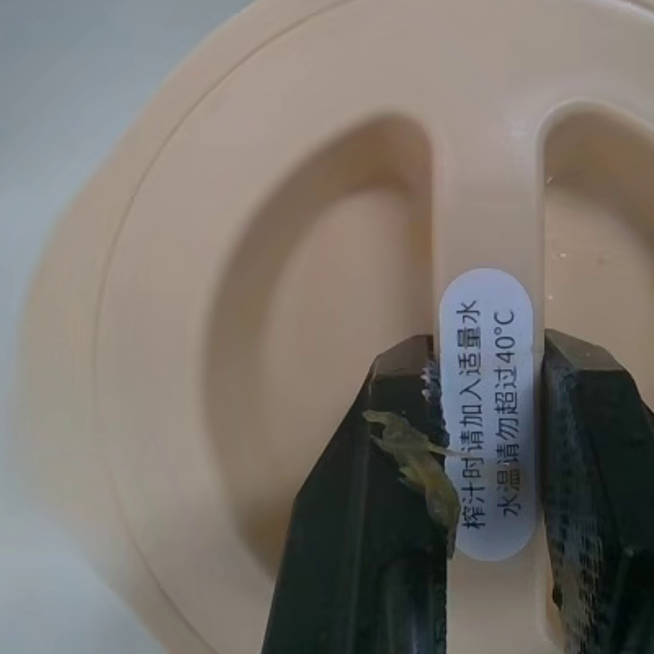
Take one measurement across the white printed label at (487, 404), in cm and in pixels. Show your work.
Real span: about 4.1 cm
Edge pixels: (484, 268), (491, 559)
Apparent span = sqrt((491 - 484)^2 + (559 - 268)^2) = 291 px
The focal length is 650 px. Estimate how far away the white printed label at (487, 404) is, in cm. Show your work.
Depth = focal length * real span / apparent span = 650 * 4.1 / 291 = 9.2 cm
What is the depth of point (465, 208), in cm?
9.2
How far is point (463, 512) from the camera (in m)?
0.089
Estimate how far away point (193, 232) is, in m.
0.097
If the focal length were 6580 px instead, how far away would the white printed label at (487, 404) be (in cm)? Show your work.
Depth = focal length * real span / apparent span = 6580 * 4.1 / 291 = 92.7 cm
